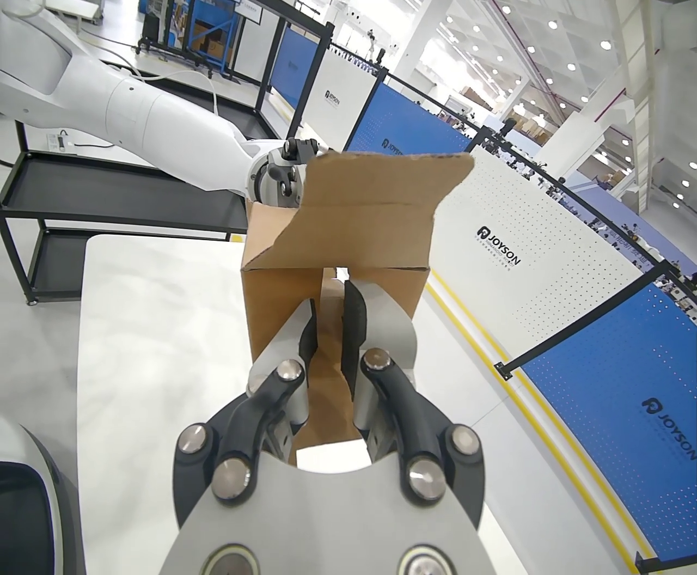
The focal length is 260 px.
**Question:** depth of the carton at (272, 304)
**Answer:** roughly 4.6 inches

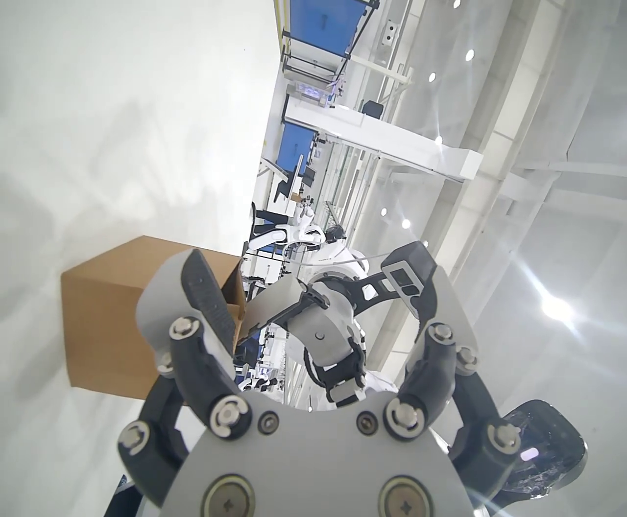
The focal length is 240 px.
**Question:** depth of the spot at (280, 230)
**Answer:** roughly 116.7 inches

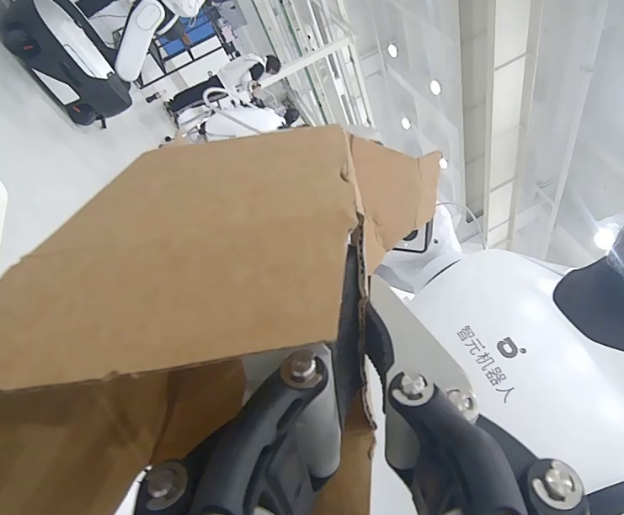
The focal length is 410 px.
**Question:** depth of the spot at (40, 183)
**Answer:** roughly 81.1 inches

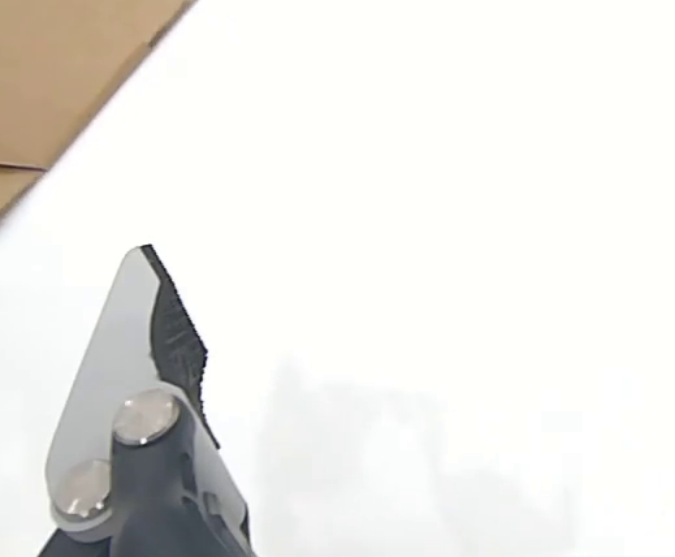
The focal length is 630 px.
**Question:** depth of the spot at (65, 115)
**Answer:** roughly 12.7 inches

